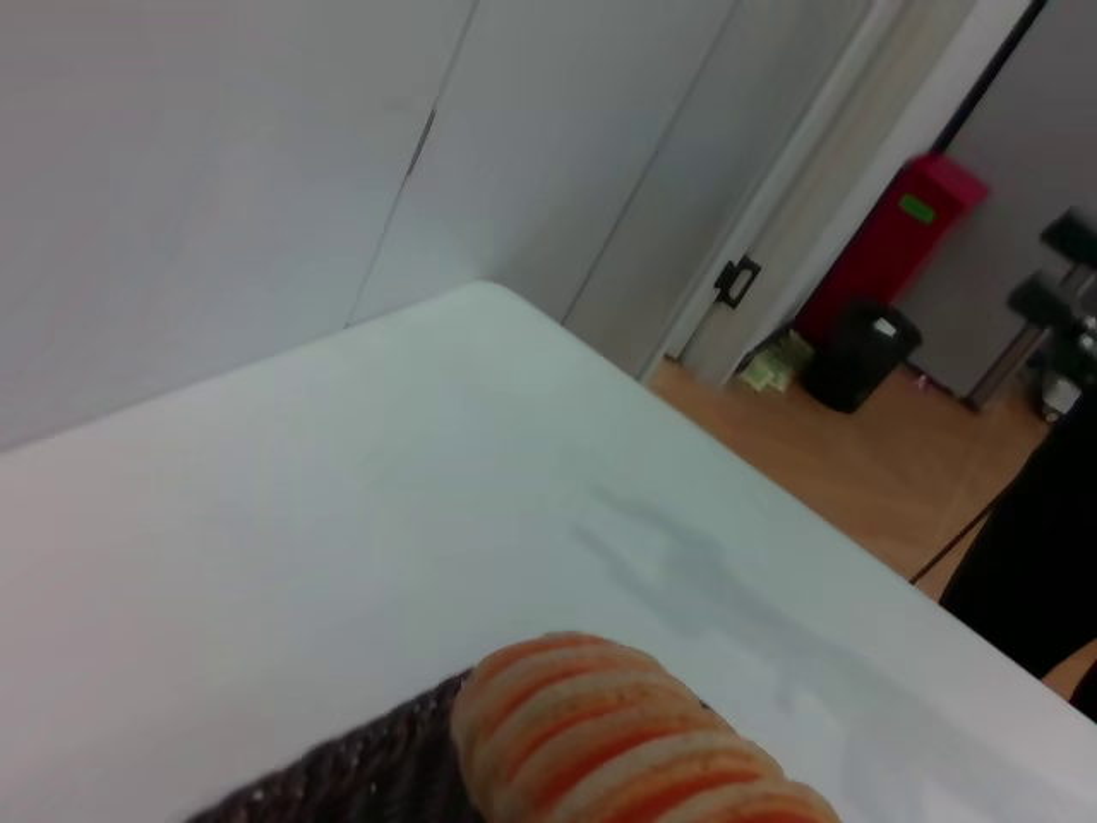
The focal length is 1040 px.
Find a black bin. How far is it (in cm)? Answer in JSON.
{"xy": [864, 352], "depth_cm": 255.0}
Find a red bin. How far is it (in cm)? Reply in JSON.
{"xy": [890, 239], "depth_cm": 262.1}
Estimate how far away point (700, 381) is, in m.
2.410
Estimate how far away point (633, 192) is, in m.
1.078
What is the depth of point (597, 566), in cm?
66.8
